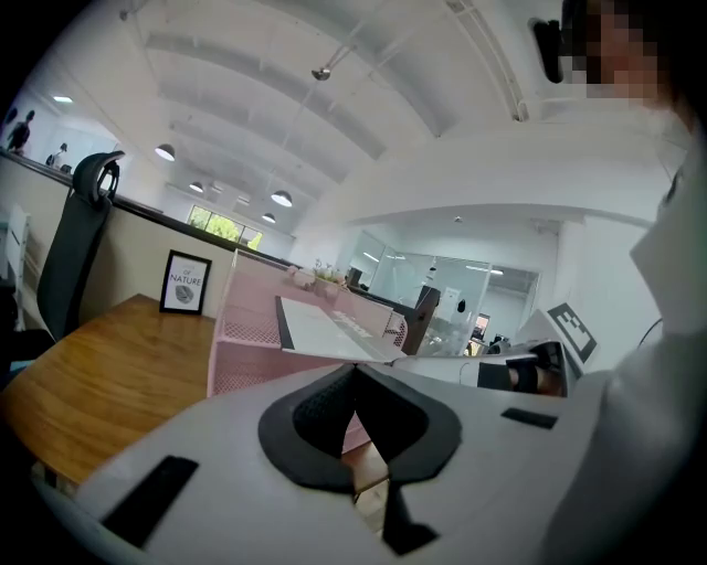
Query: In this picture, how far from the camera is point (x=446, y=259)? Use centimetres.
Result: About 343.1 centimetres from the camera.
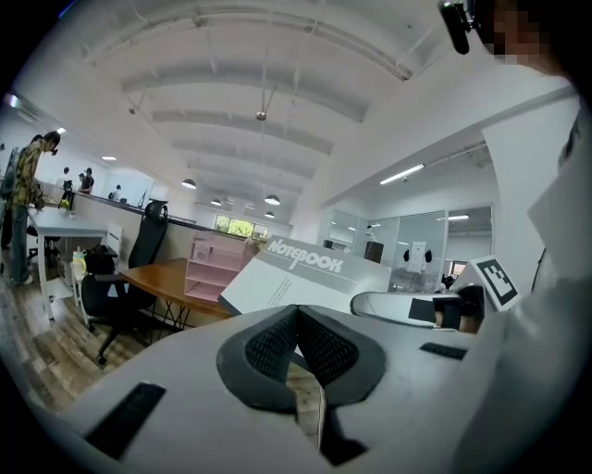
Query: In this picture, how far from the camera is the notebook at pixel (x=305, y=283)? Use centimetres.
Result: About 17.3 centimetres from the camera.
